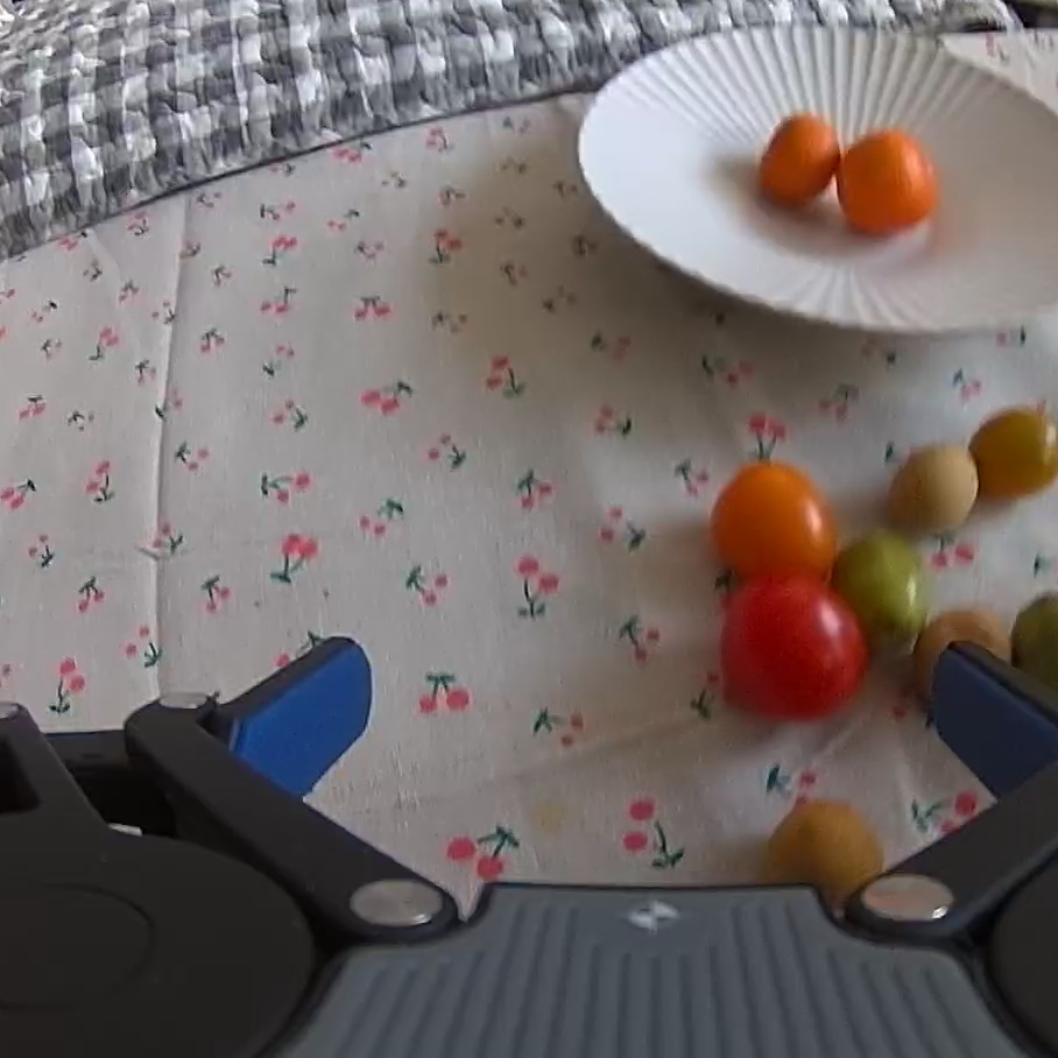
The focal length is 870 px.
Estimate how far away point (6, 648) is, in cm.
22.3
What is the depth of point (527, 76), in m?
0.397
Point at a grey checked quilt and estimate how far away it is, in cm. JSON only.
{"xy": [211, 30], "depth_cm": 36.9}
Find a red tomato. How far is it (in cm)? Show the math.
Pixel: (794, 650)
Edge pixels: (720, 647), (867, 647)
Apparent size = 867 − 720 = 147 px
Physical size ≈ 3.6 cm
Distance from the camera = focal length × physical size ÷ apparent size = 870 × 3.6 ÷ 147 = 21.3 cm
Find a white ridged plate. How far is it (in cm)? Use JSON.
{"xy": [1021, 230], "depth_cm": 31.2}
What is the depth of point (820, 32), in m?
0.379
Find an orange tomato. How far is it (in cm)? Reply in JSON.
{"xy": [884, 177], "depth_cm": 31.0}
